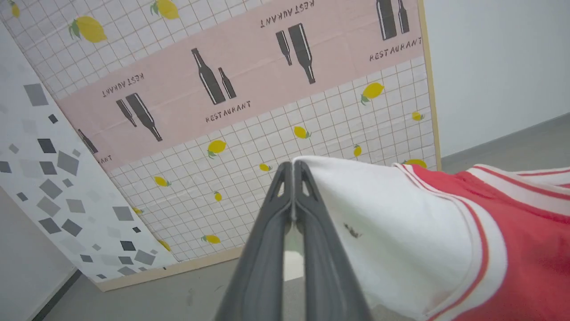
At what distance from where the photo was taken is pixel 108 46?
2.252ft

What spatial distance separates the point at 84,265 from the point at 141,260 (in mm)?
334

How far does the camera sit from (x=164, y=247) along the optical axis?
1.049 metres

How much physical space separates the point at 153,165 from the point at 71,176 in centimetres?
36.6

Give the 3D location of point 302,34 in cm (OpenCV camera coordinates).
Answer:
(6.2, -37.4, 68.8)

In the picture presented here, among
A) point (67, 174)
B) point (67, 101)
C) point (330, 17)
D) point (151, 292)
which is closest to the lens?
point (330, 17)

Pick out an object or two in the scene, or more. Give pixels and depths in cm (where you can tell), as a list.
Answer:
- patterned panel [249, 80]: 73.9 cm
- white sleeve [400, 223]

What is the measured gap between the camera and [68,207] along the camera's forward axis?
3.095 feet

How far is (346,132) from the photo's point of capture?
0.817 m

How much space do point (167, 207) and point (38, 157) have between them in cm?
54.1

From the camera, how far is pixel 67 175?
87.5 centimetres

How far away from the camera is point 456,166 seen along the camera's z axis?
1.067 m

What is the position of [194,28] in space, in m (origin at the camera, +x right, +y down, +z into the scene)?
(-0.274, -0.387, 0.675)

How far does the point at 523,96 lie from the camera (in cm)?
95.3

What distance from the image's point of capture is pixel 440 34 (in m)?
0.857

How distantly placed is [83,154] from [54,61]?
34.5cm

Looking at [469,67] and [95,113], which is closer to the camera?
[95,113]

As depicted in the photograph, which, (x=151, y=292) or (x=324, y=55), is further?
(x=151, y=292)
